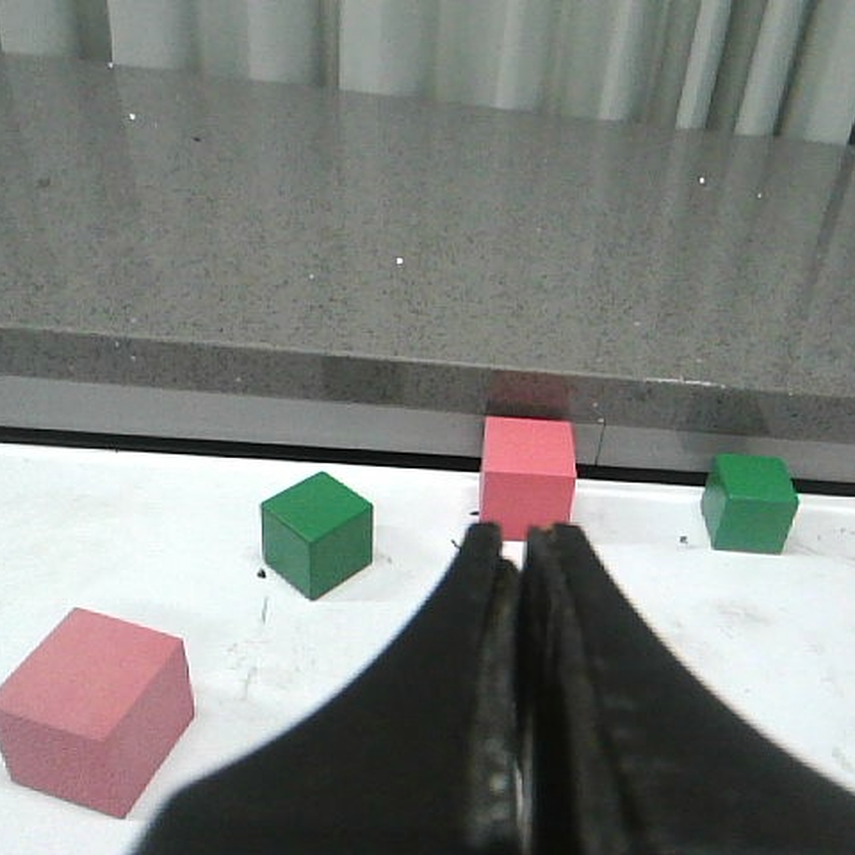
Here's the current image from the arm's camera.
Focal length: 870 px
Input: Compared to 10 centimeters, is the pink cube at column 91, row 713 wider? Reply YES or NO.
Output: NO.
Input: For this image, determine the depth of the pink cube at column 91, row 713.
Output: It's roughly 0.382 meters from the lens.
